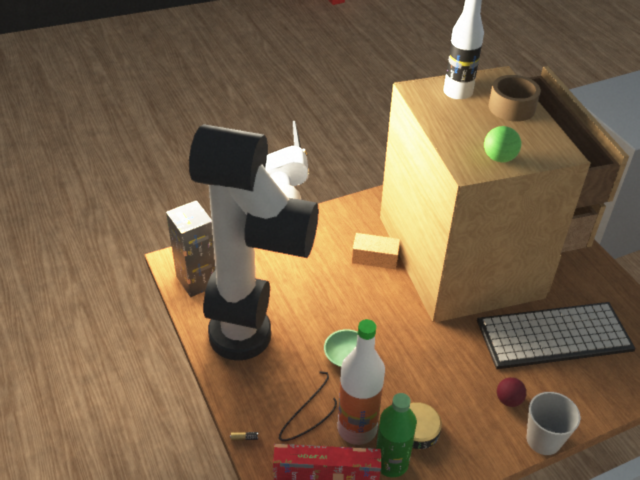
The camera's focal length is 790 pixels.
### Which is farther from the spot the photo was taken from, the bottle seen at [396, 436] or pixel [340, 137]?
Pixel [340, 137] is the farther one.

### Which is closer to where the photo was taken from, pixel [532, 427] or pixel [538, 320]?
Pixel [532, 427] is closest.

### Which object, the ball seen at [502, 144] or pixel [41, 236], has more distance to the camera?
It's pixel [41, 236].

